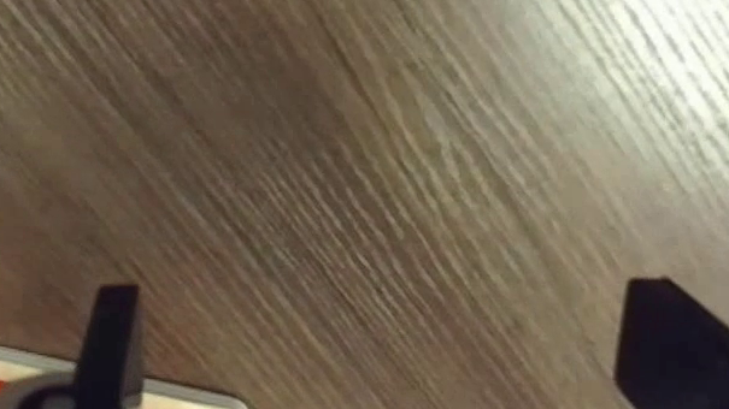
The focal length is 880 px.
<question>I need to know which is nearer the camera, pixel (656, 393) or the brown wood-grain bench near (309, 120).</question>
<answer>pixel (656, 393)</answer>
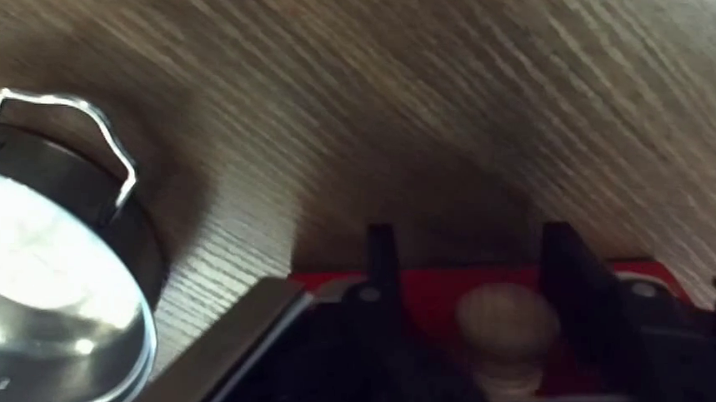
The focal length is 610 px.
<question>I need to know which is nearer the camera, pixel (520, 210) or the round wooden knob near (508, 320).</question>
<answer>round wooden knob near (508, 320)</answer>
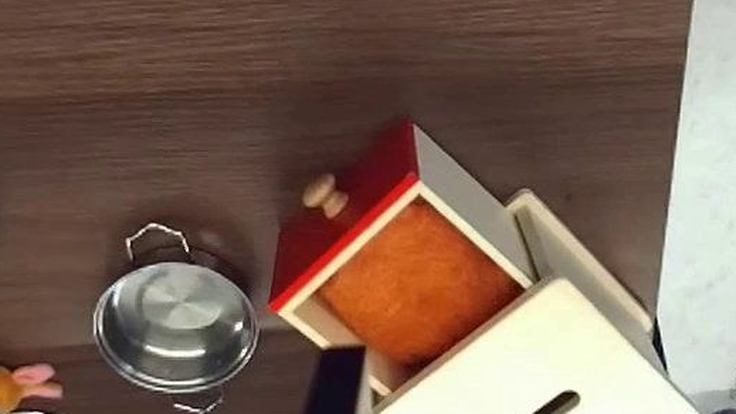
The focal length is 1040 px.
<question>I need to know which is nearer the camera, the metal bowl near (176, 328) or the box near (523, 369).</question>
<answer>box</answer>
